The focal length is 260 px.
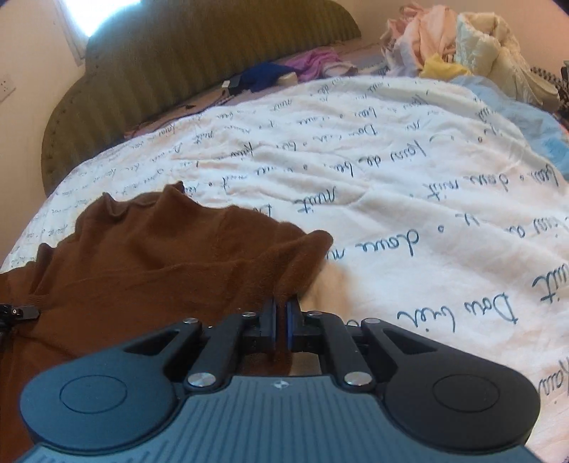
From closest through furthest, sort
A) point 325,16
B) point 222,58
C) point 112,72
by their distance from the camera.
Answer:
point 112,72
point 222,58
point 325,16

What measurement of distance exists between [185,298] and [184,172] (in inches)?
8.60

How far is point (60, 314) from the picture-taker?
0.712ft

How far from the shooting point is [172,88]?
93.5 cm

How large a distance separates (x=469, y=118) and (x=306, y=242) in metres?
0.273

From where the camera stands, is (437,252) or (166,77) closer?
(437,252)

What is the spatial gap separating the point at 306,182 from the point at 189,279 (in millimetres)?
145

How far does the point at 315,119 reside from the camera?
35.5 centimetres

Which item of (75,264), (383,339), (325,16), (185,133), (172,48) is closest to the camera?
(383,339)

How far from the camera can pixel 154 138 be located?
455 millimetres

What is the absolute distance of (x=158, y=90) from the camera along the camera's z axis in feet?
2.944

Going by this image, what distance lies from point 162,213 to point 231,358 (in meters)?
0.237

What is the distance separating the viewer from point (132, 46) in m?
0.728

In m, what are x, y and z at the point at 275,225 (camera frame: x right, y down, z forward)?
(-0.005, -0.013, 0.233)

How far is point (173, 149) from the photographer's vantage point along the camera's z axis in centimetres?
41.3

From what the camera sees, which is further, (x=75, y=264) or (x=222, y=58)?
(x=222, y=58)

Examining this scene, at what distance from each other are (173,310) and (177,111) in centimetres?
96.5

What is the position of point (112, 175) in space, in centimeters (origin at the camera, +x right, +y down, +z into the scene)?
(-32.8, -12.5, 43.2)

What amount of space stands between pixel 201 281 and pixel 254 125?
0.279 metres

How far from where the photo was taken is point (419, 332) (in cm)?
13.5

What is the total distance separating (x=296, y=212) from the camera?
244mm

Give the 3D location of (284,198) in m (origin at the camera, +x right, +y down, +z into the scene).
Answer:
(0.003, -0.041, 0.262)

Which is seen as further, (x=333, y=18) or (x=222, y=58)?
(x=333, y=18)
